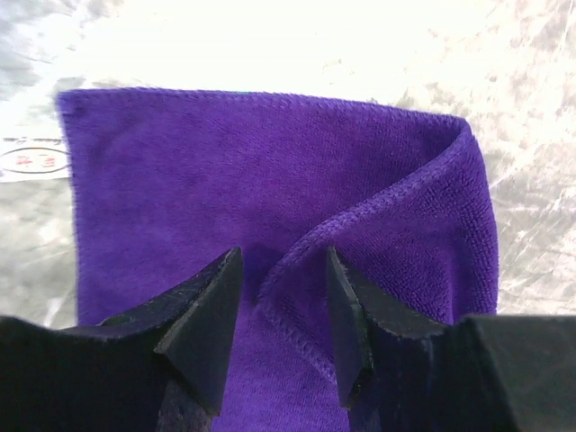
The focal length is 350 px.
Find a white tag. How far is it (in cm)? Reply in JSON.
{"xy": [27, 157], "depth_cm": 16.1}
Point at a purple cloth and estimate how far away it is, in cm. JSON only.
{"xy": [184, 175], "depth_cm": 15.3}
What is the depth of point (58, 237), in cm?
16.8
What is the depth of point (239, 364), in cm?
17.0
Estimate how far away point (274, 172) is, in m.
0.149
